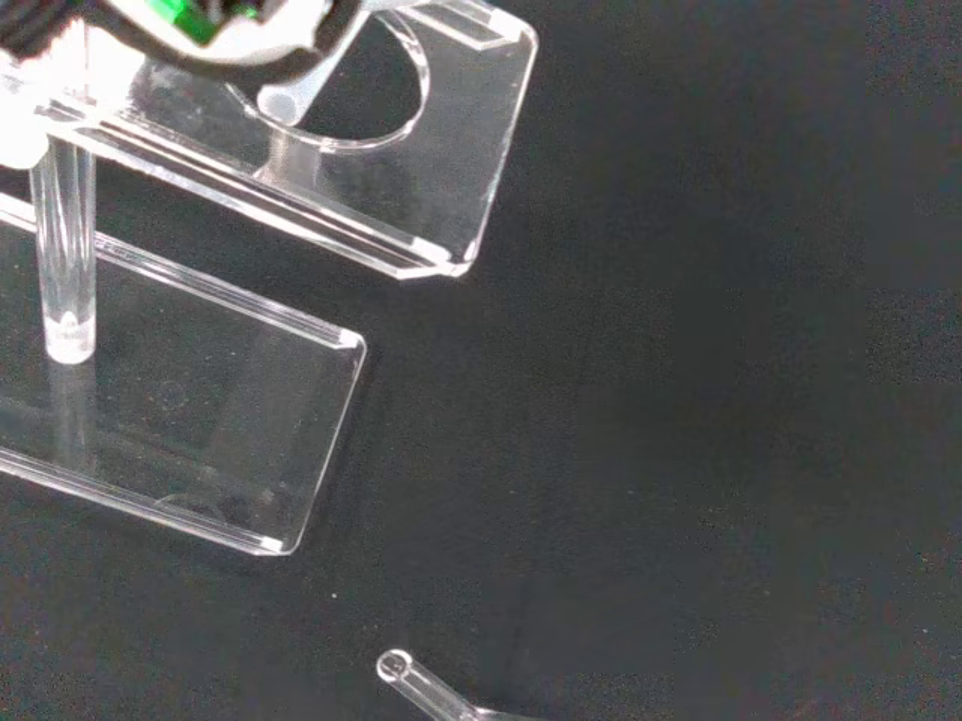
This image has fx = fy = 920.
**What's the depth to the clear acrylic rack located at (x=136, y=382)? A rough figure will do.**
34 cm

